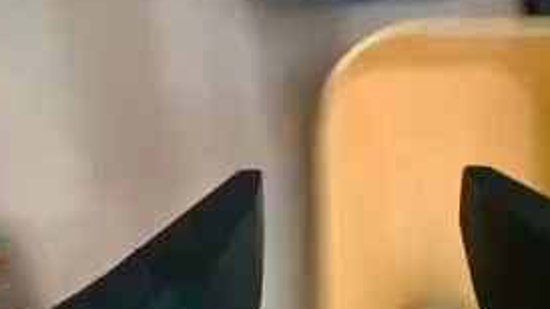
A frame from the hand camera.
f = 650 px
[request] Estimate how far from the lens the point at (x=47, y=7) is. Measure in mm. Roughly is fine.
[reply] 318
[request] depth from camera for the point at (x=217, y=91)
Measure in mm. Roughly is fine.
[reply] 332
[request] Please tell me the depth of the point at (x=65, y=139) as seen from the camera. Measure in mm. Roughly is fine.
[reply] 325
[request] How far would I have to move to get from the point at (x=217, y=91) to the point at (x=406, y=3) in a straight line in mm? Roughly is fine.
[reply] 109
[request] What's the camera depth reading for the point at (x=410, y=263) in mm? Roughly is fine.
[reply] 350
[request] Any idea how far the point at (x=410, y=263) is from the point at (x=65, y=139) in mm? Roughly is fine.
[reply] 187
